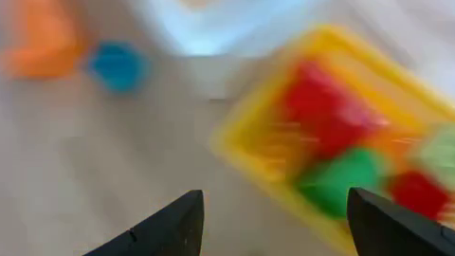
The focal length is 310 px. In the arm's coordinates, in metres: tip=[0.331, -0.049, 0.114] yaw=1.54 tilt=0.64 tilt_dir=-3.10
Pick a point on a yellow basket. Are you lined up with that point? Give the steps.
Yellow basket: at (408, 102)
Where the gripper would land if it went straight down: (276, 225)
Error right in the image ~ 0.091 m
Error up in the image ~ 0.081 m
Image right, in the arm's axes = (cos(yaw), sin(yaw)) = (cos(1.54), sin(1.54)) = (0.031, 1.000)
Image up, in the arm's axes = (-sin(yaw), cos(yaw)) = (-1.000, 0.031)
Move = error right * image right + error up * image up = 0.091 * (0.031, 1.000) + 0.081 * (-1.000, 0.031) = (-0.078, 0.094) m
New position = tip + move = (0.331, -0.049) + (-0.078, 0.094) = (0.253, 0.045) m
Length of the move = sqrt((-0.078)**2 + 0.094**2) = 0.122 m
Lined up (within 0.02 m)? 0.122 >= 0.02, so no
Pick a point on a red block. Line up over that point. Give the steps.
Red block: at (418, 193)
Where the gripper would land if it went straight down: (276, 225)
Error right in the image ~ 0.086 m
Error up in the image ~ 0.016 m
Image right, in the arm's axes = (cos(yaw), sin(yaw)) = (cos(1.54), sin(1.54)) = (0.031, 1.000)
Image up, in the arm's axes = (-sin(yaw), cos(yaw)) = (-1.000, 0.031)
Move = error right * image right + error up * image up = 0.086 * (0.031, 1.000) + 0.016 * (-1.000, 0.031) = (-0.013, 0.086) m
New position = tip + move = (0.331, -0.049) + (-0.013, 0.086) = (0.318, 0.037) m
Length of the move = sqrt((-0.013)**2 + 0.086**2) = 0.087 m
Lined up already (within 0.02 m)? 0.087 >= 0.02, so no
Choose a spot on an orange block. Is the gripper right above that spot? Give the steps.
Orange block: at (47, 51)
Where the gripper would land if it went straight down: (276, 225)
Error right in the image ~ -0.171 m
Error up in the image ~ 0.125 m
Image right, in the arm's axes = (cos(yaw), sin(yaw)) = (cos(1.54), sin(1.54)) = (0.031, 1.000)
Image up, in the arm's axes = (-sin(yaw), cos(yaw)) = (-1.000, 0.031)
Move = error right * image right + error up * image up = -0.171 * (0.031, 1.000) + 0.125 * (-1.000, 0.031) = (-0.130, -0.167) m
New position = tip + move = (0.331, -0.049) + (-0.130, -0.167) = (0.201, -0.216) m
Length of the move = sqrt((-0.130)**2 + (-0.167)**2) = 0.212 m
Lined up (within 0.02 m)? 0.212 >= 0.02, so no
